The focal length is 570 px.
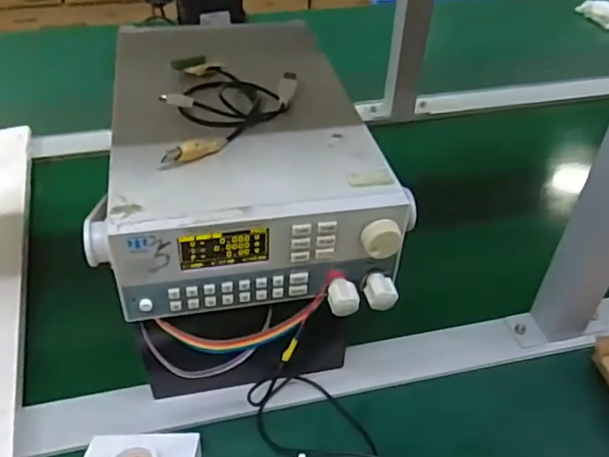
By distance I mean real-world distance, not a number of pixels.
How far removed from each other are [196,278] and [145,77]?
0.218 metres

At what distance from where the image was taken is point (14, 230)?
655mm

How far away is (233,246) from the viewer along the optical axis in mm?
409

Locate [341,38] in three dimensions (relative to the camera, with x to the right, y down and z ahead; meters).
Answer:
(0.092, -0.476, 1.425)

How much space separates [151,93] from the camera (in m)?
0.510

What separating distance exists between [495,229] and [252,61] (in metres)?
0.385

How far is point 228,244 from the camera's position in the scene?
1.335ft

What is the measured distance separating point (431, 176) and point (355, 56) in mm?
693

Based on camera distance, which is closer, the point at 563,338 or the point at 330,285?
the point at 330,285

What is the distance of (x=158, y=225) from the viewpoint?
38.5cm

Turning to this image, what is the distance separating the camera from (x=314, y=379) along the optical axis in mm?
538

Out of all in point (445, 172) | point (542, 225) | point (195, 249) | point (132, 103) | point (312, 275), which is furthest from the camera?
point (445, 172)

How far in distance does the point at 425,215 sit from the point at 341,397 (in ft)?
1.221

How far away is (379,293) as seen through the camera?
16.89 inches

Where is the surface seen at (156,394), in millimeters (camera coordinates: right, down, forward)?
(-135, 151, 518)

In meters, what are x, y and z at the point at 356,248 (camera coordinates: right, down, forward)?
(0.039, 0.015, 0.426)

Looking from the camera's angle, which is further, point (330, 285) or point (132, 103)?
point (132, 103)

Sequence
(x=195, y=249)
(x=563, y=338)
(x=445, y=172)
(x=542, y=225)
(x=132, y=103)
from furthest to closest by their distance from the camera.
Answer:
(x=445, y=172) → (x=542, y=225) → (x=563, y=338) → (x=132, y=103) → (x=195, y=249)

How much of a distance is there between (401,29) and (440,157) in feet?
0.636

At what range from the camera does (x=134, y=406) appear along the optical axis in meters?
0.520

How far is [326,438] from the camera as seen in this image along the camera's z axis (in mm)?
494

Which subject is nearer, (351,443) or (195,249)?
(195,249)

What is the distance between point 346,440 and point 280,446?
0.187 feet
